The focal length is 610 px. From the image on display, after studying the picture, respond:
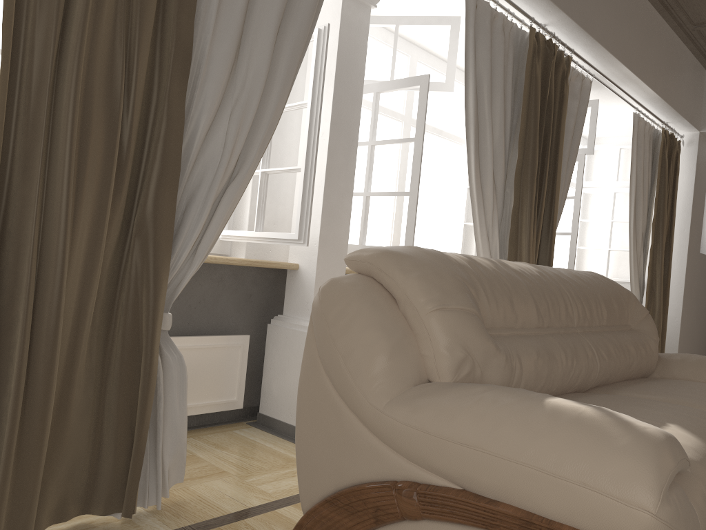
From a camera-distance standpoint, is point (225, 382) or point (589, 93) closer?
point (225, 382)

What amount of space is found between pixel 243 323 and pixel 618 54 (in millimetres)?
2949

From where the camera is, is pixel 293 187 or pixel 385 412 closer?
pixel 385 412

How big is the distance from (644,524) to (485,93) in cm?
243

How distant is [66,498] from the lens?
1.72m

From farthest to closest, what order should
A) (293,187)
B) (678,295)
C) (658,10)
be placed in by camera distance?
1. (678,295)
2. (658,10)
3. (293,187)

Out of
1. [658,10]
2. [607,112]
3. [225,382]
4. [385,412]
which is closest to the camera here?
[385,412]

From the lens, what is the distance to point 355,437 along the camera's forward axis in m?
1.59

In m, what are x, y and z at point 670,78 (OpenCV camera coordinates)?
(2.47, -1.45, 4.76)

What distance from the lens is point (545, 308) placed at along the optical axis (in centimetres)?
210

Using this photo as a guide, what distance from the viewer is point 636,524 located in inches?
43.5

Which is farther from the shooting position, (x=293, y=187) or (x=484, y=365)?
(x=293, y=187)

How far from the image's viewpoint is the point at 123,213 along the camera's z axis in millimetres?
1746

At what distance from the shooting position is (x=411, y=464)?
1.47 metres

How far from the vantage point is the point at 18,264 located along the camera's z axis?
4.94 ft

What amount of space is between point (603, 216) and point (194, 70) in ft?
16.5

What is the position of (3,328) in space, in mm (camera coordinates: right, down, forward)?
(-860, 155, 1505)

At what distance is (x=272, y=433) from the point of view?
285 centimetres

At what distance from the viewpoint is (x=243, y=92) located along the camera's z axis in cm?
204

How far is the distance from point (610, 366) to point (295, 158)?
1.81 metres

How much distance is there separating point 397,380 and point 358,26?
6.50ft

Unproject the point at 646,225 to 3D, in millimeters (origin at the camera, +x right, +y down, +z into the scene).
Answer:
(2438, -329, 5081)

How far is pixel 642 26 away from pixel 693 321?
116 inches
